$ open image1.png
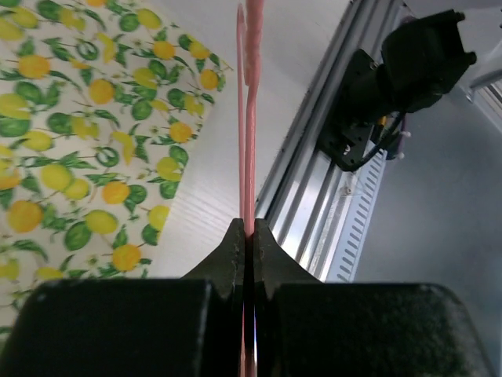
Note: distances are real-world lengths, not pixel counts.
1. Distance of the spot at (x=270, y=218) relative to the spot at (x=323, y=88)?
20.3 centimeters.
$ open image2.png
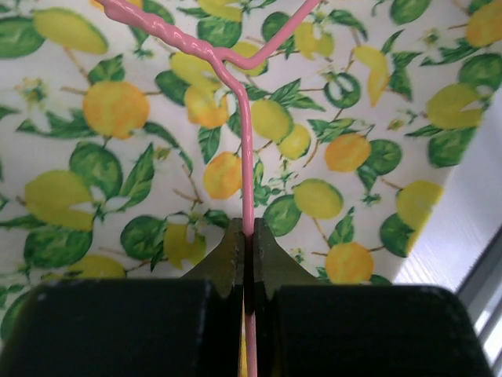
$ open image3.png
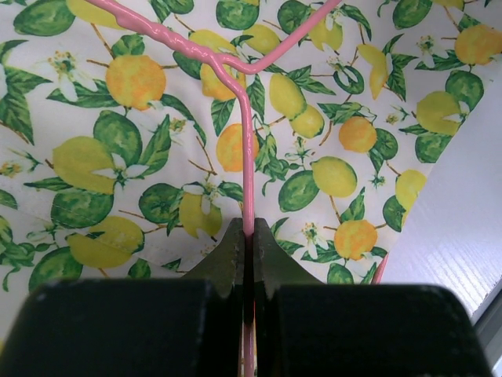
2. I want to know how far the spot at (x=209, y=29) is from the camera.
14.2 centimeters.
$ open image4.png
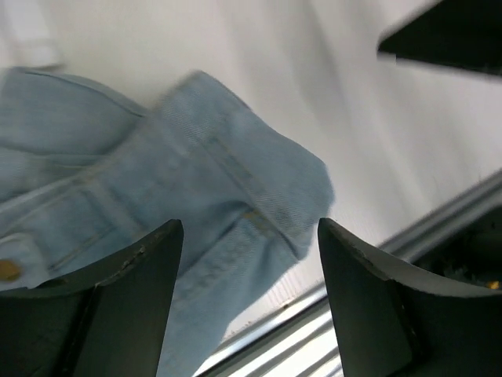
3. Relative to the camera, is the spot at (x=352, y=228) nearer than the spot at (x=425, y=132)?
Yes.
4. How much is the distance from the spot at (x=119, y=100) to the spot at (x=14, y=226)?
12.5 centimeters.
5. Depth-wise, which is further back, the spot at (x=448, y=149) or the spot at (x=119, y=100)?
The spot at (x=448, y=149).
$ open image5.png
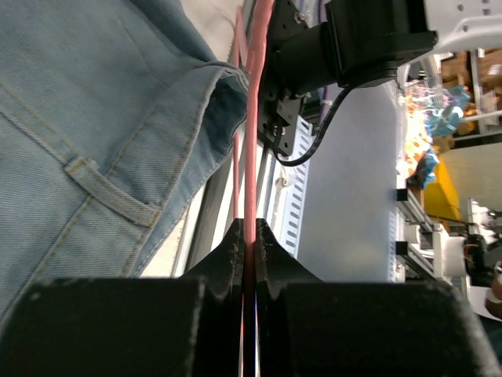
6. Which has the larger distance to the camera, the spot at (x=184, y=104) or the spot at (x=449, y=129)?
The spot at (x=449, y=129).
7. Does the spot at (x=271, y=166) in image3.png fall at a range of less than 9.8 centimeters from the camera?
No.
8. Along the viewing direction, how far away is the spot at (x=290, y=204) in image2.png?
16.0 centimeters.
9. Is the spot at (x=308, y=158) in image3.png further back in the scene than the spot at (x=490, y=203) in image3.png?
No.
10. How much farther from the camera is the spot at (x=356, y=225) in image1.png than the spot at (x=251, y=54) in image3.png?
23.9 centimeters.
